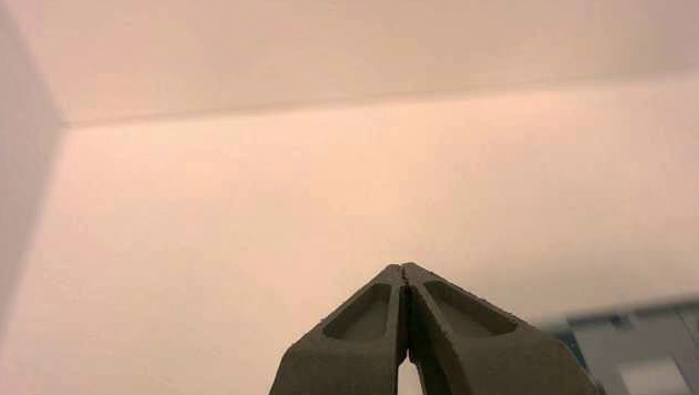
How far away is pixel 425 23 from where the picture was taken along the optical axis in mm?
617

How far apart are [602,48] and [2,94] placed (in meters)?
0.766

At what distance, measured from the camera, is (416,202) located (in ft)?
1.901

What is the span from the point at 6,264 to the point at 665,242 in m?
0.721

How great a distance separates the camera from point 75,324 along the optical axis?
1.586ft

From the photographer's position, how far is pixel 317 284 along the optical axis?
51.1 centimetres

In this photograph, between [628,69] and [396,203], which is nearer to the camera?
[396,203]

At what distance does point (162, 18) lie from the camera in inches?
22.25

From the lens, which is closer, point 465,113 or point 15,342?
point 15,342

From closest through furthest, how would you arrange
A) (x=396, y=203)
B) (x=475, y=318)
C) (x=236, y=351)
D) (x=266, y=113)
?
(x=475, y=318), (x=236, y=351), (x=396, y=203), (x=266, y=113)

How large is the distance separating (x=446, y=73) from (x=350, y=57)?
14.2cm

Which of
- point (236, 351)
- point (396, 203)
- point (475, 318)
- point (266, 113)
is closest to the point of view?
point (475, 318)

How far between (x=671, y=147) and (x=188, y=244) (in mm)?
643

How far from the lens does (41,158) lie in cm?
59.0

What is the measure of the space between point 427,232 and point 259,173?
22.0 cm

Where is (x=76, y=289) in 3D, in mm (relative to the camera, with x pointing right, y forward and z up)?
(-282, 507, -95)

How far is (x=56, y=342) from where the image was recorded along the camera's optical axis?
47.2cm

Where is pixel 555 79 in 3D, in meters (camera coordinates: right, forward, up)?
(0.311, 0.714, 0.179)

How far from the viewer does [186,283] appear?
20.16 inches

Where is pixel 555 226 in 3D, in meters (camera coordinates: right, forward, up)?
(0.243, 0.558, -0.035)

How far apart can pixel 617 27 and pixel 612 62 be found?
2.46 inches

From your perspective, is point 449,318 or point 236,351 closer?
point 449,318

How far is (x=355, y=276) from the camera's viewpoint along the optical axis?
51.7cm
